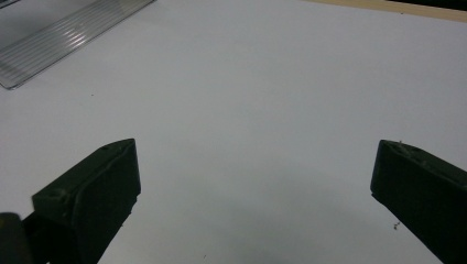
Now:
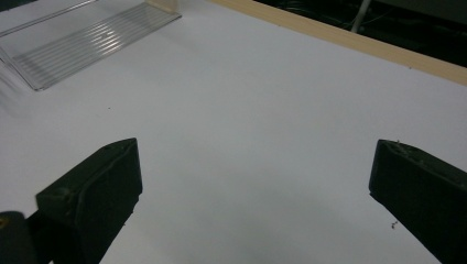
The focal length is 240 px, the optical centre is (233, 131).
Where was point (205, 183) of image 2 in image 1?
[210, 151]
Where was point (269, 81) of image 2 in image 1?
[260, 46]
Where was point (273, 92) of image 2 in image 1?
[266, 55]
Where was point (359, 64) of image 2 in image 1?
[349, 17]
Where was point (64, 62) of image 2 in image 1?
[36, 57]
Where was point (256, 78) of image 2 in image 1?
[245, 45]
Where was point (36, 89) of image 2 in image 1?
[9, 88]
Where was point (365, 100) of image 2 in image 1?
[362, 49]
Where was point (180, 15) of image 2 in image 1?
out of view
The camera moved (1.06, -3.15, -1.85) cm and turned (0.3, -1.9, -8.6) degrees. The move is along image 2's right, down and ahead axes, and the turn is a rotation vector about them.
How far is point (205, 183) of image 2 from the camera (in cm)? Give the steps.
In image 1: (210, 151)
Lens distortion: small
Without the rotation = (210, 151) rotated by (-0.3, 1.9, 8.6) degrees = (215, 149)
Parallax in y = 149 - 183 = -34 px
Pixels from centre = 149 - 131 = 18 px
Depth = (focal length * move down - pixels from centre * move ahead) / parallax = (240 * (-3.15) - 18 * (-1.85)) / (-34) = (-756 - (-33.3)) / (-34) = -722.7 / (-34) = 21.3 cm
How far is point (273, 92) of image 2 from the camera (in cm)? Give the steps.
In image 1: (266, 55)
Lens distortion: small
Without the rotation = (266, 55) rotated by (-0.3, 1.9, 8.6) degrees = (285, 62)
Parallax in y = 62 - 92 = -30 px
Pixels from centre = 62 - 131 = -69 px
Depth = (focal length * move down - pixels from centre * move ahead) / parallax = (240 * (-3.15) - (-69) * (-1.85)) / (-30) = (-756 - 127.65) / (-30) = -883.65 / (-30) = 29.5 cm
